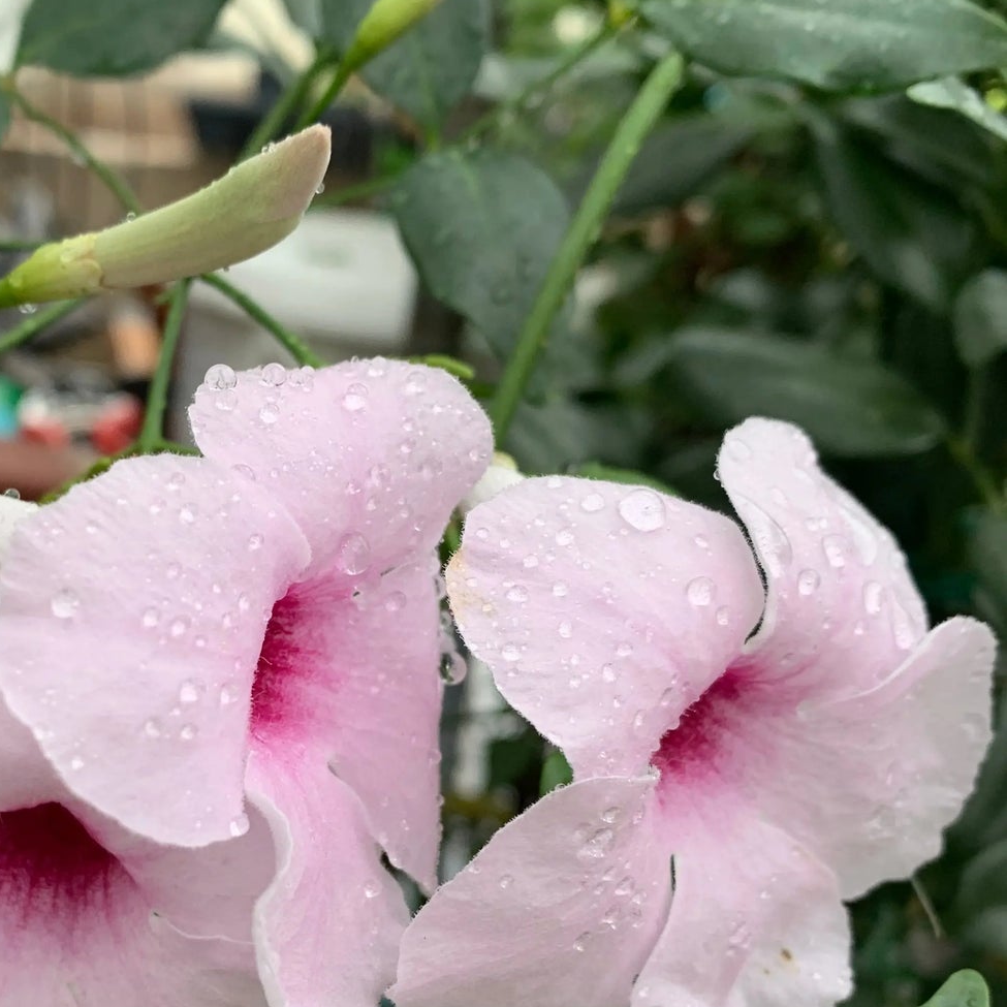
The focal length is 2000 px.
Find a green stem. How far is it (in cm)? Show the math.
Position in the image: (581, 235)
Edges: (494, 435), (673, 53)
Size in pixels = √((673 − 494)² + (435 − 53)²) = 422 px
Actual size ≈ 4.9 cm
Distance = focal length × actual size ÷ size in pixels = 2000 × 4.9 ÷ 422 = 23.2 cm
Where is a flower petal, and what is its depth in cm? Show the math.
Position in the image: (146, 637)
Edges: (134, 828), (158, 459)
Size in pixels = √((158 − 134)² + (828 − 459)²) = 370 px
Actual size ≈ 2.9 cm
Distance = focal length × actual size ÷ size in pixels = 2000 × 2.9 ÷ 370 = 15.7 cm
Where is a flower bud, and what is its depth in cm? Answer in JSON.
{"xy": [180, 231], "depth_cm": 19.2}
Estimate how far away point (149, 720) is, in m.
0.16
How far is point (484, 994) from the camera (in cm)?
17.9
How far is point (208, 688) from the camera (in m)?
0.16
